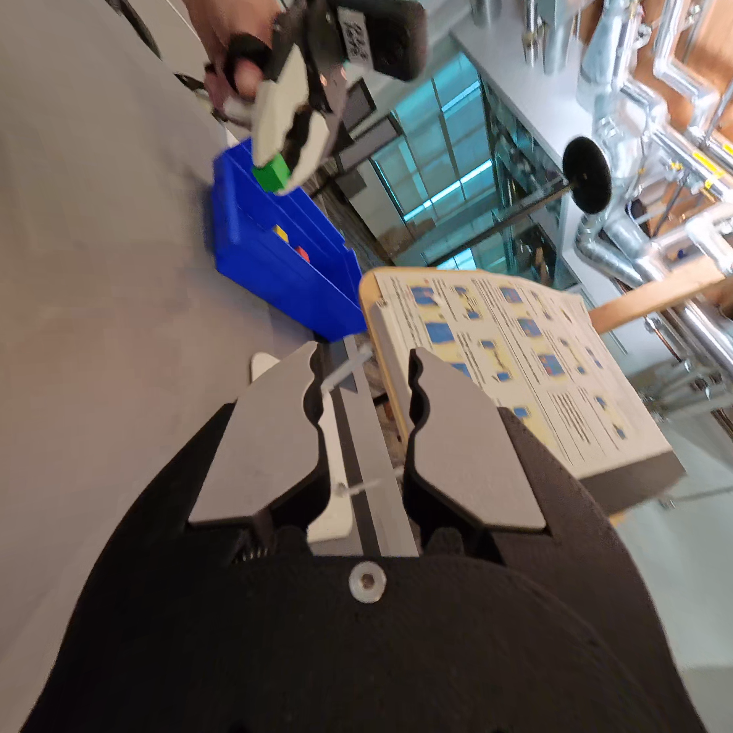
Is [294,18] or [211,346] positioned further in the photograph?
[211,346]

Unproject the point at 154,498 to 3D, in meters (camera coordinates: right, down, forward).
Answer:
(-0.046, 0.028, 0.067)

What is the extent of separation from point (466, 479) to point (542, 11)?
175.03 inches

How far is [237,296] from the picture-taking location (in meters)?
0.42

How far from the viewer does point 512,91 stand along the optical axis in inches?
130.75

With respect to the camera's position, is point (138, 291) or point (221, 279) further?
point (221, 279)

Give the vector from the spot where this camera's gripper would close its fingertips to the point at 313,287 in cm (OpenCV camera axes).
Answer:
(-7.9, -10.9, 31.0)

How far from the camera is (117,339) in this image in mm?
252

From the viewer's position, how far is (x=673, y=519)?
128.94 inches

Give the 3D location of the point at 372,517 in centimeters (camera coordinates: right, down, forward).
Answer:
(1.0, 23.2, 47.3)

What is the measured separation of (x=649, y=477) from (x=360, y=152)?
1502 mm

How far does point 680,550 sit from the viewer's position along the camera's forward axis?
3.19 metres

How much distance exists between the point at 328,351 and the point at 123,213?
13.77 inches

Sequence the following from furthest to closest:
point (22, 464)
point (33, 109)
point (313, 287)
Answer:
point (313, 287), point (33, 109), point (22, 464)

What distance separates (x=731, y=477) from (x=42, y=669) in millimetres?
5047

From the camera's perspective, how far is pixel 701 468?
329.0 centimetres

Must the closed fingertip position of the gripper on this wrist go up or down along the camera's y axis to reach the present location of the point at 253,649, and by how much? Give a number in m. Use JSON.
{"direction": "down", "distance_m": 0.047}

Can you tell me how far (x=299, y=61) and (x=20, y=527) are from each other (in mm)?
360

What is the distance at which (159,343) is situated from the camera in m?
0.28

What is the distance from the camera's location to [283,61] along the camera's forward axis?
227 mm

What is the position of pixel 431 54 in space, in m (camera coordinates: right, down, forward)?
(0.877, -4.211, 4.144)

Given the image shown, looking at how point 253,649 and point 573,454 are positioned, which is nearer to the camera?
point 253,649

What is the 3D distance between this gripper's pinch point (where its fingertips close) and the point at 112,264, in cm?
27.8

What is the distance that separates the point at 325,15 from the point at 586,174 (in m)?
1.91

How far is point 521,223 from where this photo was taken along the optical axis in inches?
168.75

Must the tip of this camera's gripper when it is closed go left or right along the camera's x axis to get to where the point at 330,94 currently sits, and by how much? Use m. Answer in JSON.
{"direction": "left", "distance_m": 0.034}

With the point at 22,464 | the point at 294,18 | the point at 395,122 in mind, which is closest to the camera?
the point at 22,464
